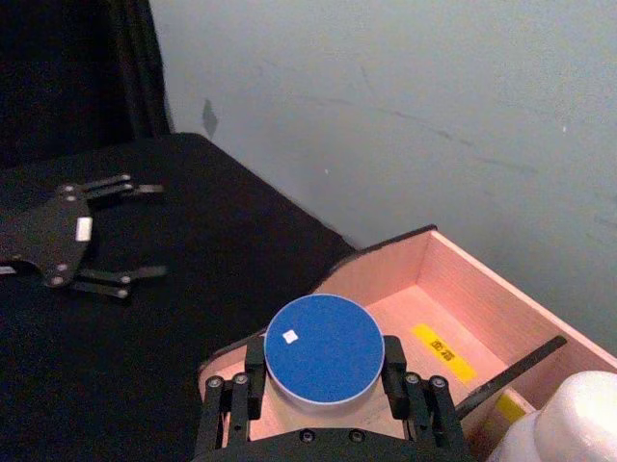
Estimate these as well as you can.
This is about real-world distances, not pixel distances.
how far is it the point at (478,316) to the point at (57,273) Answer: 28.8cm
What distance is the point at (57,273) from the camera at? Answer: 25.3cm
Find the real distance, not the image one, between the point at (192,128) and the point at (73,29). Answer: 27.3cm
